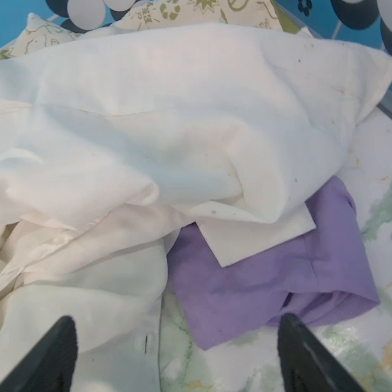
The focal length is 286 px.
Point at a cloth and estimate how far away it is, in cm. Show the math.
Position in the image: (267, 268)
Edge pixels: (180, 302), (362, 241)
Apparent size = sqrt((362 - 180)^2 + (302 - 241)^2) = 192 px
True size ≈ 14.1 cm
Distance from the camera = focal length * true size / apparent size = 286 * 14.1 / 192 = 21.0 cm
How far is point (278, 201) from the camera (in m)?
0.178
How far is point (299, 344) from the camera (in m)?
0.080
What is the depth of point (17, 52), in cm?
33.5
